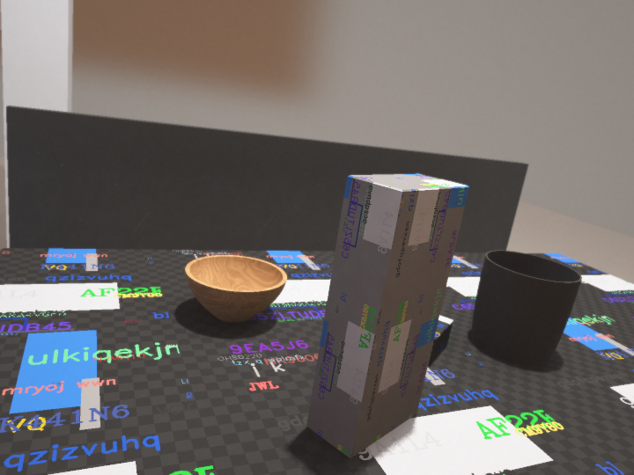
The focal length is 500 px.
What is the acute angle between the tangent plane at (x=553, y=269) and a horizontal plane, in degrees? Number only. 90
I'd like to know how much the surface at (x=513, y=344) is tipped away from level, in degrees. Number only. 84
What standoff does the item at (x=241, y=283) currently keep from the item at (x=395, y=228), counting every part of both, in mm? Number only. 117
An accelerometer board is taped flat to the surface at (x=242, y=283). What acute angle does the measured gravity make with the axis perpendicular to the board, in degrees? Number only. 53
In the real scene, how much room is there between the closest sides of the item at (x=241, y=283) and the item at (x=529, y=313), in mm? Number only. 194
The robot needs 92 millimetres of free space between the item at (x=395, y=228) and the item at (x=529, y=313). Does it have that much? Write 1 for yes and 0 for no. 1
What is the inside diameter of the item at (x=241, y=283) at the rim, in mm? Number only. 89
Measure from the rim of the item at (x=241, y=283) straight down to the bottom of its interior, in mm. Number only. 41
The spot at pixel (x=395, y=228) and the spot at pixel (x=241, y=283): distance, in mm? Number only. 277
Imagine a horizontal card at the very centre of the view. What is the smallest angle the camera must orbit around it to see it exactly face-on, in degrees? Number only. 74
